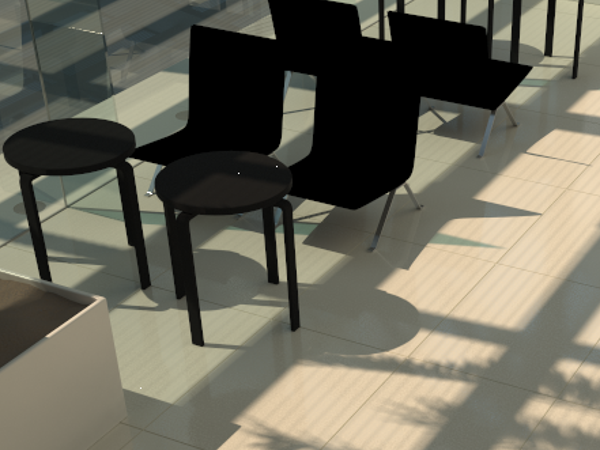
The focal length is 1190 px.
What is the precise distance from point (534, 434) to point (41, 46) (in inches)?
146

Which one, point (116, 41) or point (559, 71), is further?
point (559, 71)

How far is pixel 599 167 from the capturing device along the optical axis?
8.07 meters

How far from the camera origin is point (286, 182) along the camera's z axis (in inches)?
242

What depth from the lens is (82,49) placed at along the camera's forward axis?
7.17 meters

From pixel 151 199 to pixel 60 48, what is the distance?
1.09 meters

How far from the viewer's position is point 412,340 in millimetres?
6218

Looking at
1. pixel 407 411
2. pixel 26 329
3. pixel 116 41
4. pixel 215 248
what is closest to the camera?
pixel 26 329

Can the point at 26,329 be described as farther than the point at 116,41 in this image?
No

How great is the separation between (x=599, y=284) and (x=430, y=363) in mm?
1265

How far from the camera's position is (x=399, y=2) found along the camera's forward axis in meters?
9.72

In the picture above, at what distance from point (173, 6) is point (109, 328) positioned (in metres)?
3.45

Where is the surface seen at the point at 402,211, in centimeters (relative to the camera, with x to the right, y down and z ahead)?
(64, -8, 758)

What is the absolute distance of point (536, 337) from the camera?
6.19 m

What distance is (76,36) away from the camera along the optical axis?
7.15m

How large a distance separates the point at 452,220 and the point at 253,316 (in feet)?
5.23

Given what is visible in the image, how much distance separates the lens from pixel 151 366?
6108 millimetres

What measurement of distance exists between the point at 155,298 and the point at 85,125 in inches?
39.3

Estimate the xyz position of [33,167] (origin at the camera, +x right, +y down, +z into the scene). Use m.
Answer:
(-1.34, -0.26, 6.41)

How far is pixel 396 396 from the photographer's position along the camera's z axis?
18.9ft

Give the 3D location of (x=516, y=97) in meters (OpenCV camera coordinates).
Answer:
(1.64, -0.95, 9.24)

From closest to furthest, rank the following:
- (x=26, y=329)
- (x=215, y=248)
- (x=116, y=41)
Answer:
1. (x=26, y=329)
2. (x=215, y=248)
3. (x=116, y=41)
